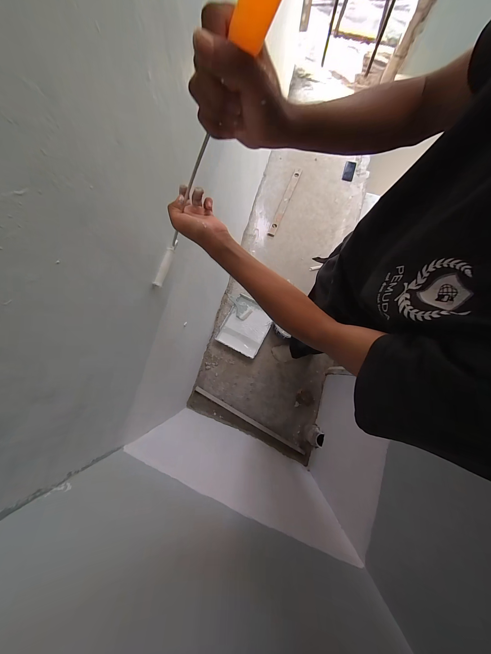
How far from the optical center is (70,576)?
33.5 cm

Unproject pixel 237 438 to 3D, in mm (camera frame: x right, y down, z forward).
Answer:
(-43, 623, 1267)

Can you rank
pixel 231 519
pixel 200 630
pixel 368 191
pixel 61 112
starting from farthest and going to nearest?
pixel 368 191 > pixel 231 519 > pixel 61 112 > pixel 200 630

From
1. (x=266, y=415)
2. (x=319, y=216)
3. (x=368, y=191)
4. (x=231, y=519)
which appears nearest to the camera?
(x=231, y=519)

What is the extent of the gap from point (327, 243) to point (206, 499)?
1.653 metres

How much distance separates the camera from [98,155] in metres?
0.349

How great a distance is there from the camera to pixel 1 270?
0.263m

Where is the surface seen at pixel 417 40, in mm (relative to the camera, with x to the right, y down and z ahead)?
(1234, -2063, 1630)

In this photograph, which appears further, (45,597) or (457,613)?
(457,613)

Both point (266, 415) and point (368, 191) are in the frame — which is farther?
point (368, 191)

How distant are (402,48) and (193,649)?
301.8 centimetres

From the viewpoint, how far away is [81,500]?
475mm

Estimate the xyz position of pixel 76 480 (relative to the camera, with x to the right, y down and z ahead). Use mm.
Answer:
(-389, 353, 521)

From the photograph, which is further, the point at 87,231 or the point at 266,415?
the point at 266,415

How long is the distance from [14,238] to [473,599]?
34.41 inches

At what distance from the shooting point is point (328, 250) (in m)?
1.634

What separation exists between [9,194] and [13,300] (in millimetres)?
122

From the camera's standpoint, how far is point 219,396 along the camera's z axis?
1474 mm

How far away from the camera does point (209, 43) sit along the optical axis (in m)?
0.174

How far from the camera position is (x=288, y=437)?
4.549 feet

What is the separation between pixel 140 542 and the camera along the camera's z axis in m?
0.399

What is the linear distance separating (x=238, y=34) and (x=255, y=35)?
1.3 centimetres

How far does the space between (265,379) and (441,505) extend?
39.97 inches
